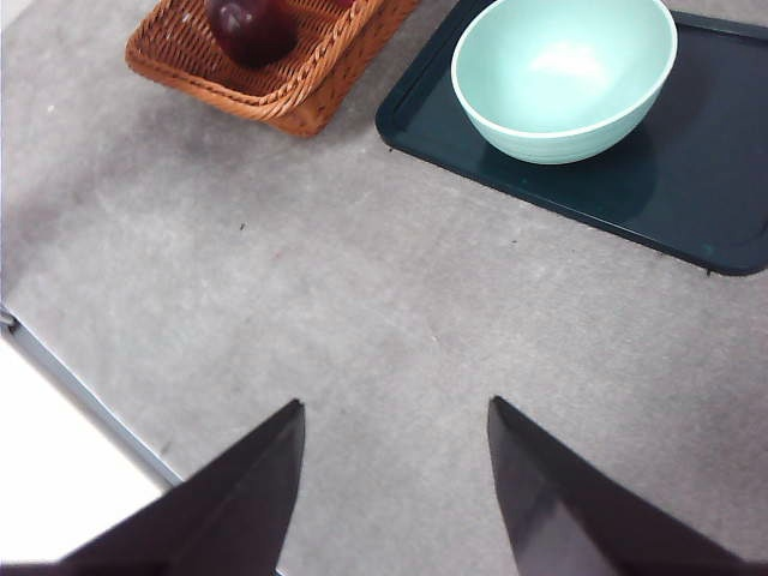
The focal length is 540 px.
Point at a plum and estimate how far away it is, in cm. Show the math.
Position in the image: (251, 29)
Edge pixels: (213, 34), (297, 34)
Apparent span = 297 - 213 = 84 px
True span ≈ 6.5 cm
Depth = focal length × true span / apparent span = 540 × 6.5 / 84 = 41.8 cm
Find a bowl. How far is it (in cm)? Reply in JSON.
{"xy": [562, 72], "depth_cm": 35.9}
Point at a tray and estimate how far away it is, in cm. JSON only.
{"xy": [708, 228], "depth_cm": 29.3}
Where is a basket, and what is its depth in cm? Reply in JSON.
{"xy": [299, 84], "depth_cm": 34.9}
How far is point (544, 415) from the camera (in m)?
0.280
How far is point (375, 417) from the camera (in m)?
0.305
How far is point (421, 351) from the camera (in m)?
0.313
